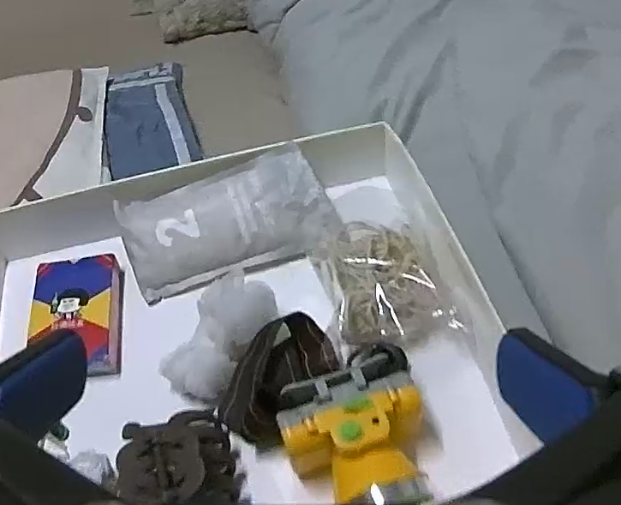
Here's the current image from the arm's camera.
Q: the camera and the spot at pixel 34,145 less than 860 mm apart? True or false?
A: True
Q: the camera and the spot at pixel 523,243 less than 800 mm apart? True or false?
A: True
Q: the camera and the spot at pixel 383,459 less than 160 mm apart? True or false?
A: False
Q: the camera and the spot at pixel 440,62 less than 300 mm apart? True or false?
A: False
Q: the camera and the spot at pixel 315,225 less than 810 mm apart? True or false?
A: True
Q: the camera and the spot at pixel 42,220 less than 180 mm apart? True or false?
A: False
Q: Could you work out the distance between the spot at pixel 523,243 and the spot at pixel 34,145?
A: Around 437 mm.
